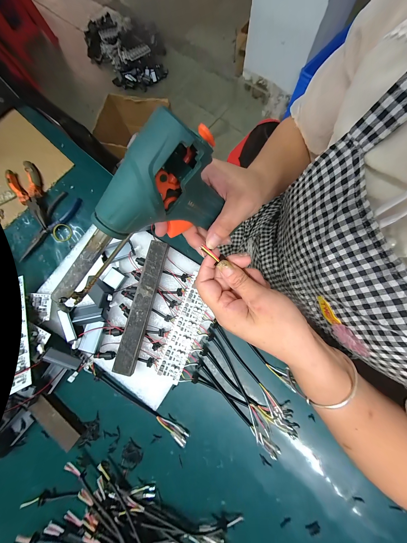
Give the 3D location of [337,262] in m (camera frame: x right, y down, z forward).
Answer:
(0.135, -0.009, 0.176)

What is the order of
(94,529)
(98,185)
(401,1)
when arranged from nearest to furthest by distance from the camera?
(401,1)
(94,529)
(98,185)

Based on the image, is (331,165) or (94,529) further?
(94,529)

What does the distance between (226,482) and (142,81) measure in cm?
192.1

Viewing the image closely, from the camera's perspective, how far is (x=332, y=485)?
0.252m

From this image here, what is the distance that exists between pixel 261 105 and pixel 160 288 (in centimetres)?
147.9

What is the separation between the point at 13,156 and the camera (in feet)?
1.135

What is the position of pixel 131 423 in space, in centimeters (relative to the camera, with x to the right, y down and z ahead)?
(-11.4, 24.3, 27.9)

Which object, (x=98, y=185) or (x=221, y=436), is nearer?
(x=221, y=436)

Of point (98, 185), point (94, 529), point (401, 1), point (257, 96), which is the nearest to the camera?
point (401, 1)

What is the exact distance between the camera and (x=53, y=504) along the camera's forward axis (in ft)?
0.839

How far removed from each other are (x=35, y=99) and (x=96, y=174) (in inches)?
56.96

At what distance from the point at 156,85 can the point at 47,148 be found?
1.369 meters

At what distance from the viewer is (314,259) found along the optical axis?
0.647 feet

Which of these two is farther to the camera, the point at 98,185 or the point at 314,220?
the point at 98,185

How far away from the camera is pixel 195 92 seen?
4.193 ft

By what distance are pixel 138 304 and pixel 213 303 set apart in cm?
15.6

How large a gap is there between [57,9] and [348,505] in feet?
8.773

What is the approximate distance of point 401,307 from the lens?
0.141m

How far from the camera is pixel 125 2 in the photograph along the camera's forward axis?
1367 mm

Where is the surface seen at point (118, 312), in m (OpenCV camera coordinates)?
(-0.144, 0.070, 0.296)

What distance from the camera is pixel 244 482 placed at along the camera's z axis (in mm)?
260

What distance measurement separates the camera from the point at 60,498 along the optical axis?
0.258 meters
